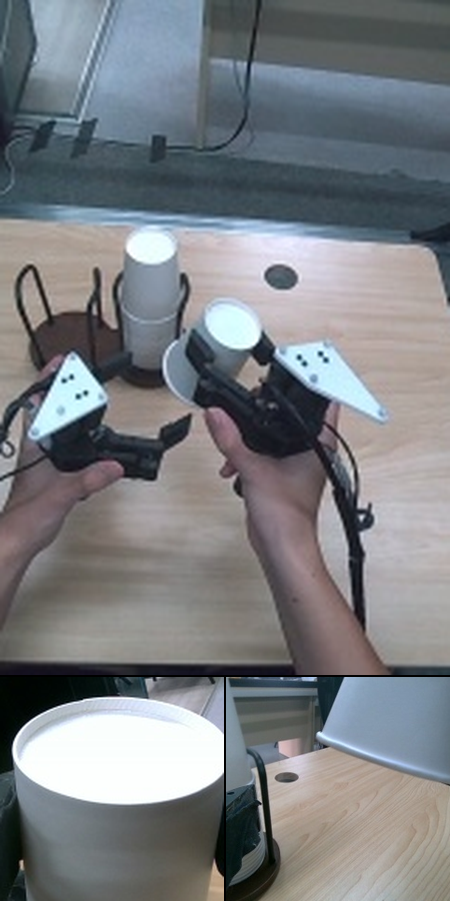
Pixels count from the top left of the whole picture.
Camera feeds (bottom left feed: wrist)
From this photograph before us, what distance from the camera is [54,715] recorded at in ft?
0.32

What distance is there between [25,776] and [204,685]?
340.4 centimetres

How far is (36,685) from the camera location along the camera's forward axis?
54.32 inches

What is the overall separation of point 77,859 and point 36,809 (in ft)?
0.05

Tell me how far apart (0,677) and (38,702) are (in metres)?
0.20

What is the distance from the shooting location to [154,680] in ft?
12.60

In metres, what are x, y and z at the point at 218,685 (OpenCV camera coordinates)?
(1.014, -0.995, 3.048)

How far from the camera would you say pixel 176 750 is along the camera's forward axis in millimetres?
84

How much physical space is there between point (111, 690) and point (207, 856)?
4.974 ft

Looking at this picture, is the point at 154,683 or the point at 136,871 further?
the point at 154,683

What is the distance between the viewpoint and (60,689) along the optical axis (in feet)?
4.46

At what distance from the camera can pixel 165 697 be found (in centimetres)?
316.9

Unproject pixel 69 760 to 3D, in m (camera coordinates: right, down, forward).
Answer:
(-0.011, -0.007, 0.079)

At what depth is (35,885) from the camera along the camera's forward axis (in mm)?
86

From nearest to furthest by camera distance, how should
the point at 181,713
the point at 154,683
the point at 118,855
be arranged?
the point at 118,855 → the point at 181,713 → the point at 154,683

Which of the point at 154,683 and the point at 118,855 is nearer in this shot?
the point at 118,855

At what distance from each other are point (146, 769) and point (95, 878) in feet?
0.09

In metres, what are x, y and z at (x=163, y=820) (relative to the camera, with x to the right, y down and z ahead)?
(0.011, 0.007, 0.068)

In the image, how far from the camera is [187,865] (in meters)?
0.08

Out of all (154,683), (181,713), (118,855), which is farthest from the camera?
(154,683)

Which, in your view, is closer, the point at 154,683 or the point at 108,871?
the point at 108,871

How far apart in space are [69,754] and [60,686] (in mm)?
1361

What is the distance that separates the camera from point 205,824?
0.08m
